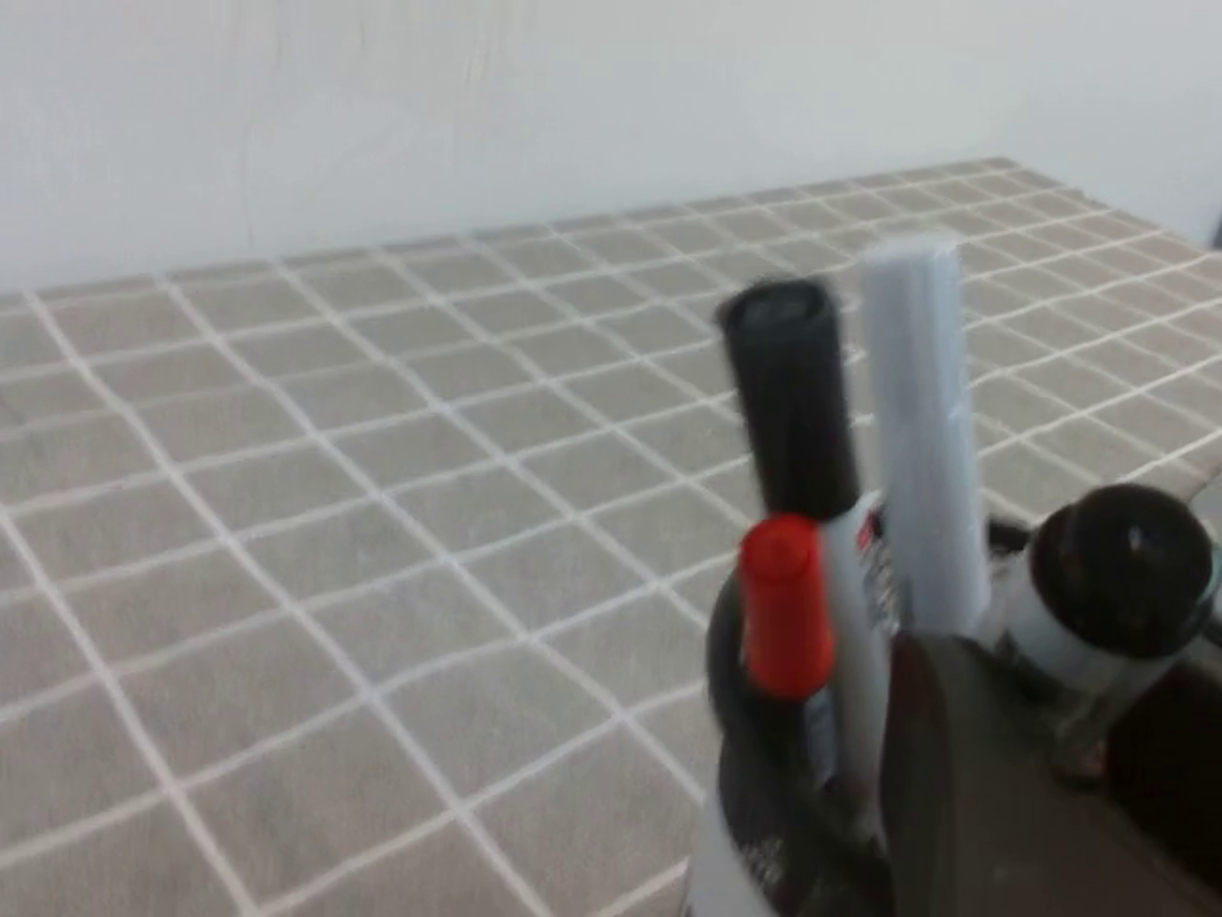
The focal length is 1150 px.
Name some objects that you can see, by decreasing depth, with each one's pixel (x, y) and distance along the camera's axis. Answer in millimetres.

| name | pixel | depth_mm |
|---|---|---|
| white marker | [911, 291] | 162 |
| black pen holder cup | [797, 854] | 141 |
| black capped marker | [781, 339] | 135 |

